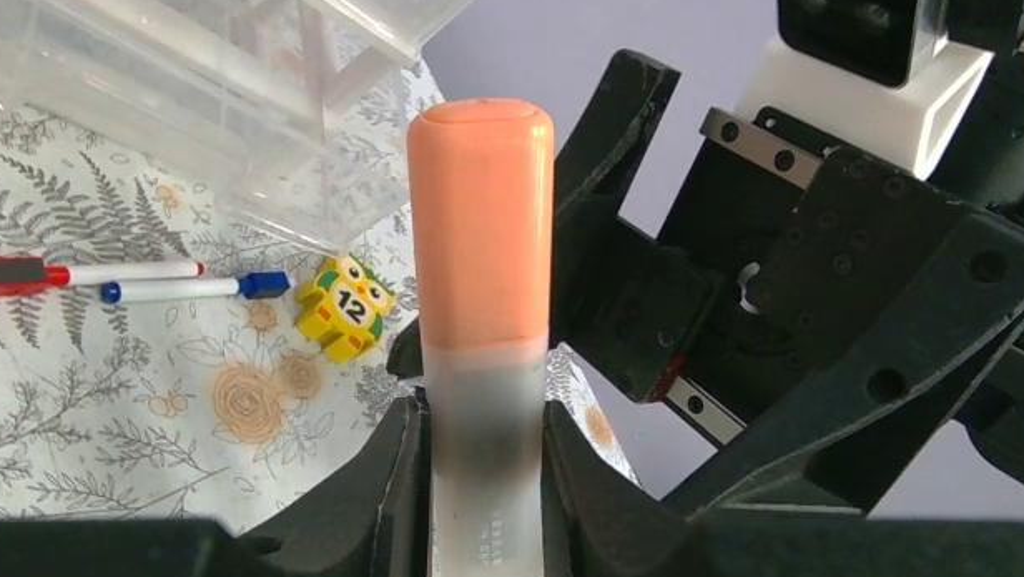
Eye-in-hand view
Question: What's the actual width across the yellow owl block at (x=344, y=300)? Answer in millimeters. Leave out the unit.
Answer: 52

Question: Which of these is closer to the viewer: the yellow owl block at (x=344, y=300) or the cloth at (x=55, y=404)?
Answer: cloth

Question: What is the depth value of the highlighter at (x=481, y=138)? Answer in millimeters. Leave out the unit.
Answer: 111

